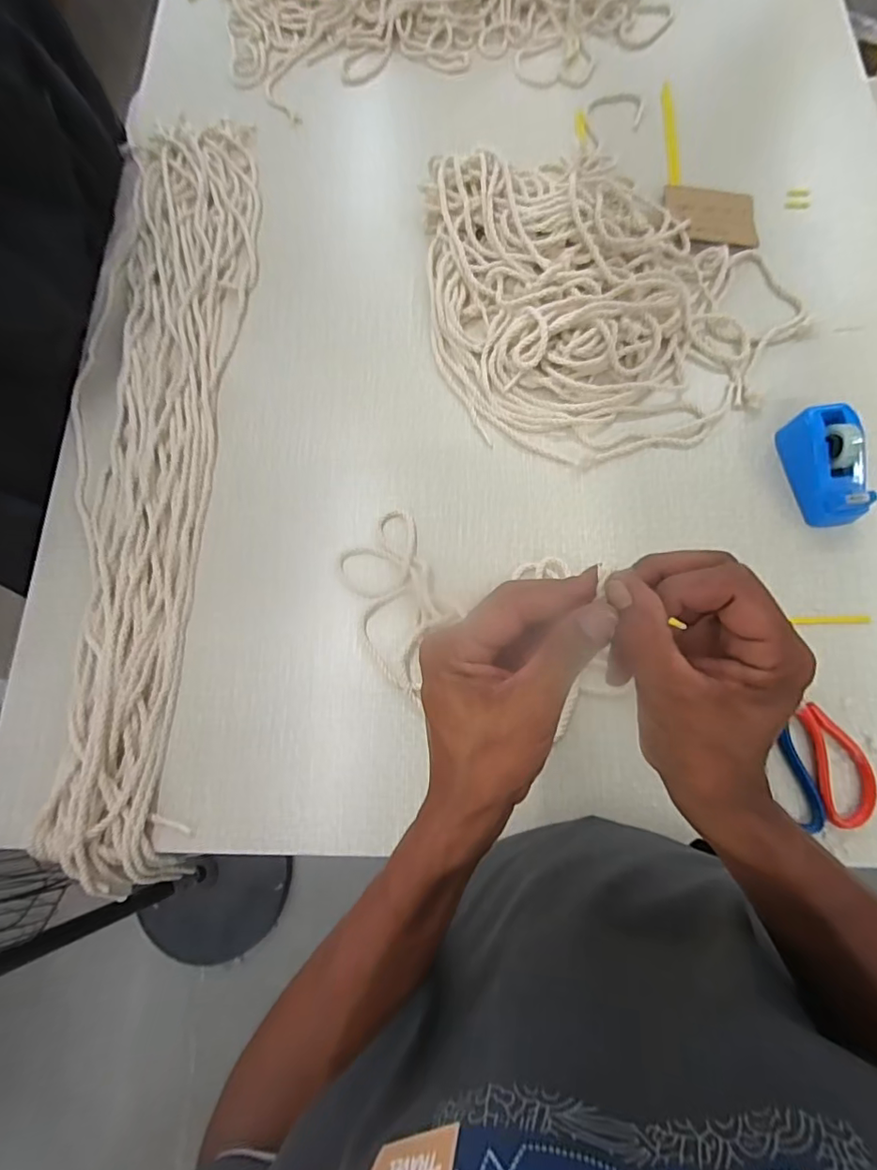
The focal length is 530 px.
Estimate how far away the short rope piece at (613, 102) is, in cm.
72.0
